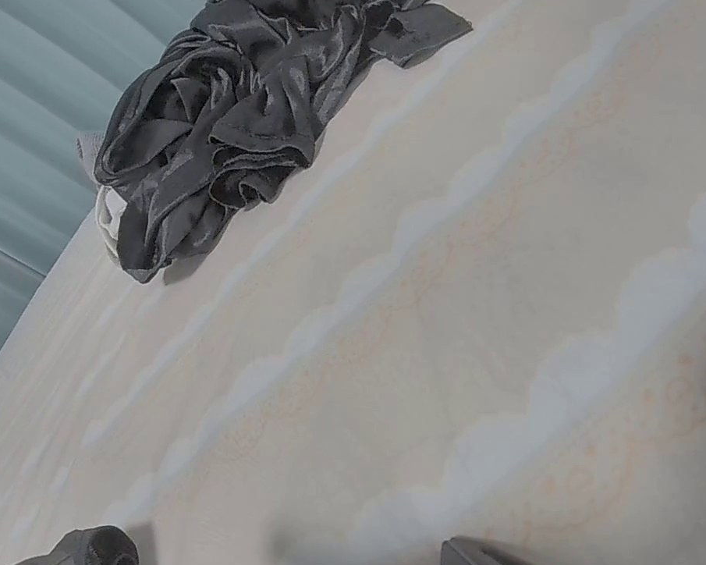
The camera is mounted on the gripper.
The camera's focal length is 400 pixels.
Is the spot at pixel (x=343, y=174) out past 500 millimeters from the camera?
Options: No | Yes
No
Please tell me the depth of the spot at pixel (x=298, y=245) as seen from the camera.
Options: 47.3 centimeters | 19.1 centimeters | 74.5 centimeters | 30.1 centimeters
19.1 centimeters
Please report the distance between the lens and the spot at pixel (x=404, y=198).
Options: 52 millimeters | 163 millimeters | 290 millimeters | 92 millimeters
163 millimeters
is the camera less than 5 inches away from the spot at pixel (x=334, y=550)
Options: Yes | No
Yes
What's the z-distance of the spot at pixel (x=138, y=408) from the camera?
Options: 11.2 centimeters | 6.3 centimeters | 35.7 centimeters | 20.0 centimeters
20.0 centimeters
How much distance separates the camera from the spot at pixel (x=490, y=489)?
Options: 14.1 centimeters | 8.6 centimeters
8.6 centimeters
